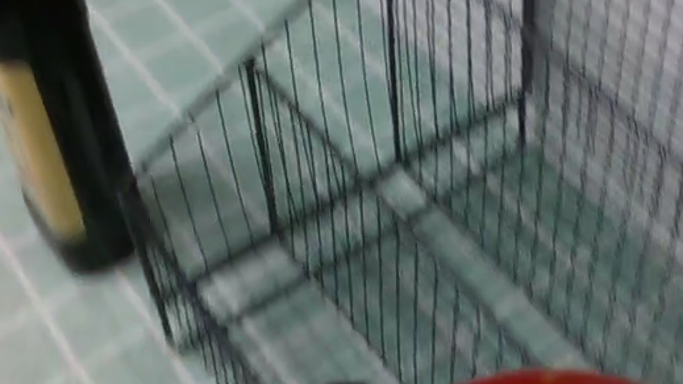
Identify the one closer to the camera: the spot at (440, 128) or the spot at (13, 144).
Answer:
the spot at (13, 144)
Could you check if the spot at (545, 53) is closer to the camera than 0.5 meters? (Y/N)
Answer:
N
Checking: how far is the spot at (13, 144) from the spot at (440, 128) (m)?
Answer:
about 0.253 meters
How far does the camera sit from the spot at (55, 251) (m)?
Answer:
about 0.672 meters
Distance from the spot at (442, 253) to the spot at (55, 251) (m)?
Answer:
about 0.208 meters
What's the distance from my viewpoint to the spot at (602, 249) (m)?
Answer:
about 0.652 meters
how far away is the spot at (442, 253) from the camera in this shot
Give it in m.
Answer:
about 0.661 meters
